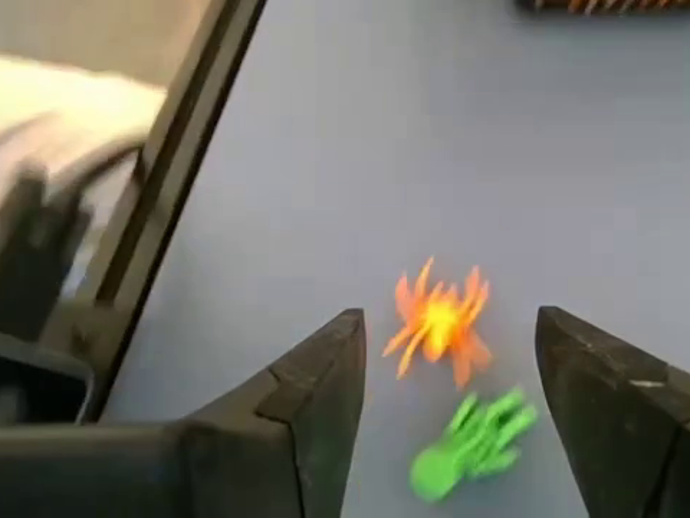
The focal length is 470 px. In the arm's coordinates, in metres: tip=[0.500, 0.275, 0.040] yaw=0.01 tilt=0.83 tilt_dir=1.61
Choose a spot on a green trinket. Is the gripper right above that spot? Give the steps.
Green trinket: pixel (475, 438)
Where the gripper would land: (445, 367)
Error right in the picture ≈ 0.007 m
Error up in the picture ≈ -0.020 m
Picture right, in the arm's axes = (cos(yaw), sin(yaw)) = (cos(0.01), sin(0.01)) = (1.000, 0.010)
Picture up, in the arm's axes = (-sin(yaw), cos(yaw)) = (-0.010, 1.000)
Move = error right × picture right + error up × picture up = 0.007 × (1.000, 0.010) + (-0.020) × (-0.010, 1.000) = (0.007, -0.020) m
New position = tip + move = (0.500, 0.275) + (0.007, -0.020) = (0.507, 0.255) m
Distance to move = √(0.007² + (-0.020)²) = 0.021 m
Lined up (within 0.02 m)? 0.021 ≥ 0.02, so no
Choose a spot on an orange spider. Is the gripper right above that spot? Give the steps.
Orange spider: pixel (439, 324)
Where the gripper would land: (445, 367)
Error right in the picture ≈ -0.002 m
Error up in the picture ≈ 0.011 m
Picture right, in the arm's axes = (cos(yaw), sin(yaw)) = (cos(0.01), sin(0.01)) = (1.000, 0.010)
Picture up, in the arm's axes = (-sin(yaw), cos(yaw)) = (-0.010, 1.000)
Move = error right × picture right + error up × picture up = -0.002 × (1.000, 0.010) + 0.011 × (-0.010, 1.000) = (-0.002, 0.011) m
New position = tip + move = (0.500, 0.275) + (-0.002, 0.011) = (0.498, 0.286) m
Distance to move = √((-0.002)² + 0.011²) = 0.011 m
Lined up (within 0.02 m)? 0.011 < 0.02, so yes
